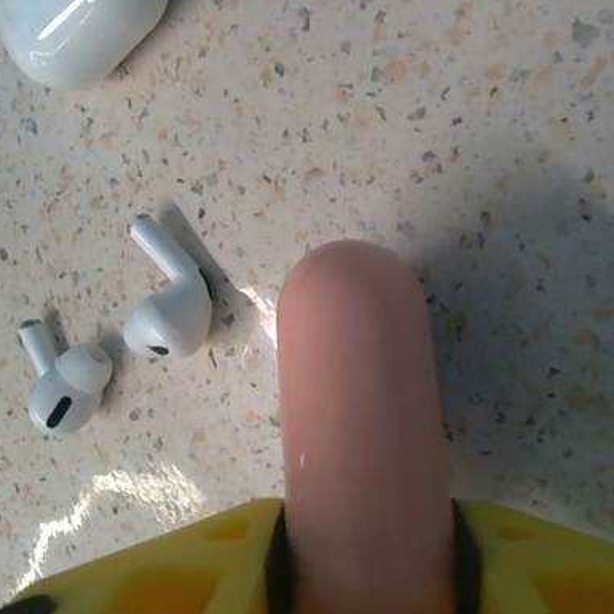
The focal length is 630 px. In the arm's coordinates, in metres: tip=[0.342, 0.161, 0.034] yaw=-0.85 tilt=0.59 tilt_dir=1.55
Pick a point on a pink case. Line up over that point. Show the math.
Pink case: at (361, 391)
Where the gripper would land: (372, 531)
Gap right in the image ~ 0.006 m
Gap up in the image ~ 0.024 m
Image right, in the arm's axes = (cos(yaw), sin(yaw)) = (cos(-0.85), sin(-0.85)) = (0.660, -0.751)
Image up, in the arm's axes = (-sin(yaw), cos(yaw)) = (0.751, 0.660)
Move = gap right * image right + gap up * image up = 0.006 * (0.660, -0.751) + 0.024 * (0.751, 0.660) = (0.022, 0.011) m
Goal = tip + move = (0.342, 0.161) + (0.022, 0.011) = (0.364, 0.172) m
Distance to move = sqrt(0.022**2 + 0.011**2) = 0.025 m
Lined up to begin with (within 0.02 m)? 0.025 >= 0.02, so no
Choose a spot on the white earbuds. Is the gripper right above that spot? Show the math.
White earbuds: at (166, 311)
Where the gripper would land: (372, 531)
Gap right in the image ~ -0.054 m
Gap up in the image ~ 0.030 m
Image right, in the arm's axes = (cos(yaw), sin(yaw)) = (cos(-0.85), sin(-0.85)) = (0.660, -0.751)
Image up, in the arm's axes = (-sin(yaw), cos(yaw)) = (0.751, 0.660)
Move = gap right * image right + gap up * image up = -0.054 * (0.660, -0.751) + 0.030 * (0.751, 0.660) = (-0.013, 0.060) m
Goal = tip + move = (0.342, 0.161) + (-0.013, 0.060) = (0.329, 0.221) m
Distance to move = sqrt((-0.013)**2 + 0.060**2) = 0.061 m
Lined up (within 0.02 m)? 0.061 >= 0.02, so no
